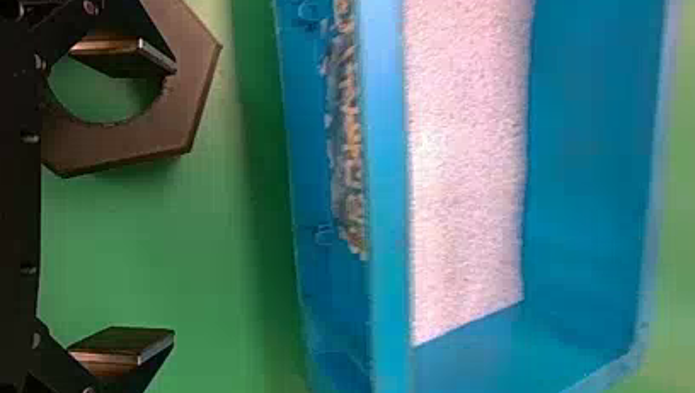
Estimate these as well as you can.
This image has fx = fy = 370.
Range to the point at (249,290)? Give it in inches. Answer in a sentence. In camera coordinates, the point at (249,290) has a depth of 9.2 in.
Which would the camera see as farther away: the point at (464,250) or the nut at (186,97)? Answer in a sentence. Measured from the camera, the farther of the point at (464,250) and the nut at (186,97) is the point at (464,250).
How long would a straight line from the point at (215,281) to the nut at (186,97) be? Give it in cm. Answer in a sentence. From the point at (215,281) to the nut at (186,97) it is 11.5 cm.
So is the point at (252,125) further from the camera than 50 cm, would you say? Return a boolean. false
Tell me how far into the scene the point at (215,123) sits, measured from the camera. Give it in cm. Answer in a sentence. The distance from the camera to the point at (215,123) is 21.5 cm.
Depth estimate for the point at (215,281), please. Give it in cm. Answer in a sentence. The point at (215,281) has a depth from the camera of 22.5 cm.
